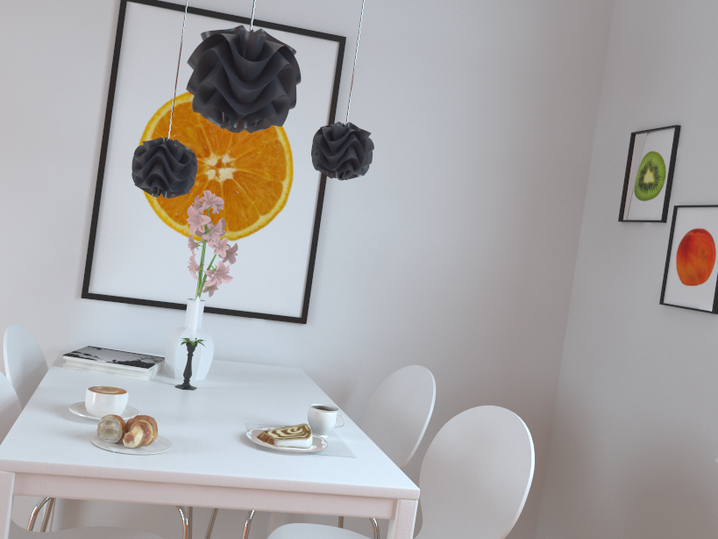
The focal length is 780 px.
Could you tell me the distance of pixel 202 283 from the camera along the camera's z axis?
2344 millimetres

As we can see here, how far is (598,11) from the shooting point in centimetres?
308

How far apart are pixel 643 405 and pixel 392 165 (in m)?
1.19

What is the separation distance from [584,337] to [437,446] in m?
1.02

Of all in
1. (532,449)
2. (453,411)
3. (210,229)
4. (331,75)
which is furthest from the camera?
(453,411)

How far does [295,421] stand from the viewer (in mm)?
2014

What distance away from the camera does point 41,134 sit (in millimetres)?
2564

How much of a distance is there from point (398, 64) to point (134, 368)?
4.82ft

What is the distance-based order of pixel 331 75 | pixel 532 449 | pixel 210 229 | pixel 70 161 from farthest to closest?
pixel 331 75
pixel 70 161
pixel 210 229
pixel 532 449

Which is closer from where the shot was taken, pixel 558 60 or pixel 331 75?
pixel 331 75

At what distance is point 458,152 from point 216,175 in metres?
0.92

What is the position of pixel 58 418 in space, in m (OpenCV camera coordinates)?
(-0.67, 0.33, 1.70)

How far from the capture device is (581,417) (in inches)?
117

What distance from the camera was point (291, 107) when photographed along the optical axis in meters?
2.10

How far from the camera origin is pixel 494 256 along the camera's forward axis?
3.03 metres

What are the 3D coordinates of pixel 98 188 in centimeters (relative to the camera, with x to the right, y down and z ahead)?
(-89, -28, 261)

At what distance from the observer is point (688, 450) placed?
2.41 m

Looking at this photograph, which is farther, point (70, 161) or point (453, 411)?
point (453, 411)

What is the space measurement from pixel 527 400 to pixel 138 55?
6.41 feet

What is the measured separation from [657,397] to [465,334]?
731 mm

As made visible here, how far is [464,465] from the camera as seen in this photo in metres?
2.14

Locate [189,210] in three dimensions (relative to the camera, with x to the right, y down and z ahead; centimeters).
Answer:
(-52, -18, 235)
